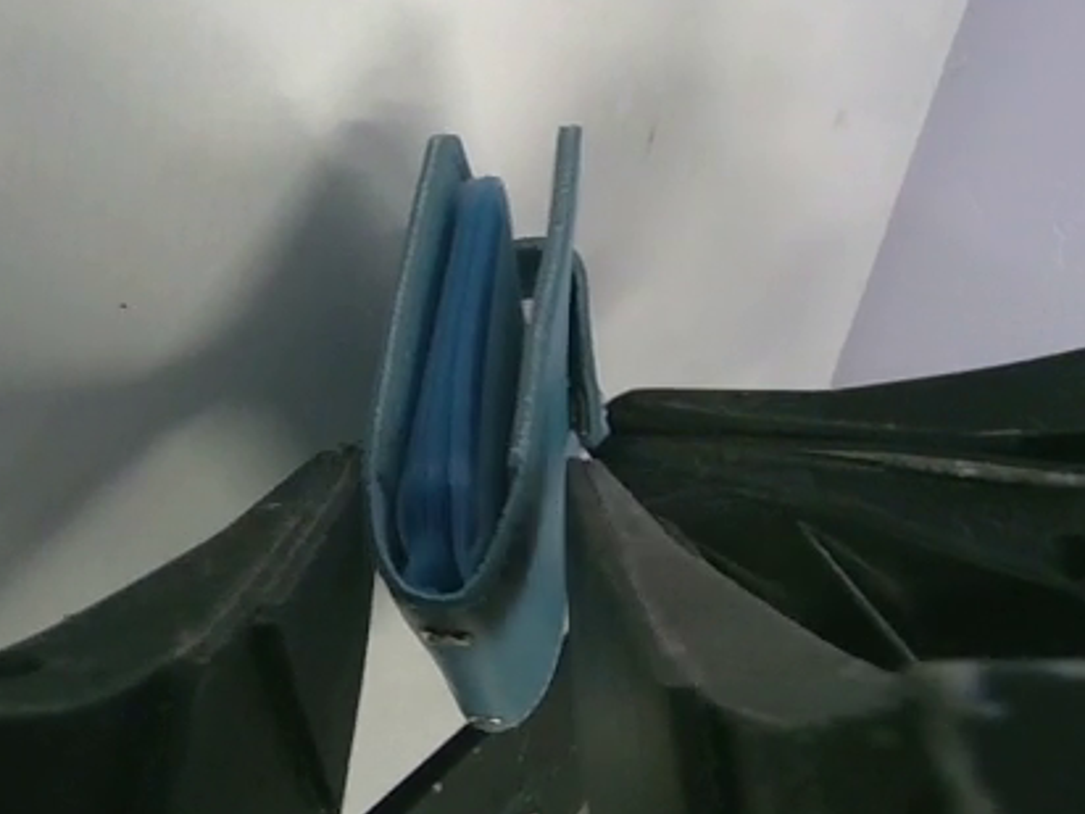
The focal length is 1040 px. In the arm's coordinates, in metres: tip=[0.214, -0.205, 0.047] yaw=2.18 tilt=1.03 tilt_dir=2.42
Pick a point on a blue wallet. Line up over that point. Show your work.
Blue wallet: at (488, 399)
Going straight down, the gripper lands at: (464, 467)
Gap right in the picture ≈ 0.003 m
Gap up in the picture ≈ 0.013 m
Picture right, in the arm's axes = (cos(yaw), sin(yaw)) = (cos(2.18), sin(2.18)) = (-0.572, 0.820)
Picture up, in the arm's axes = (-sin(yaw), cos(yaw)) = (-0.820, -0.572)
Move = gap right * picture right + gap up * picture up = 0.003 * (-0.572, 0.820) + 0.013 * (-0.820, -0.572) = (-0.012, -0.005) m
New position = tip + move = (0.214, -0.205) + (-0.012, -0.005) = (0.202, -0.210) m
Length of the move = sqrt((-0.012)^2 + (-0.005)^2) = 0.013 m
Lined up already (within 0.02 m)? 0.013 < 0.02, so yes
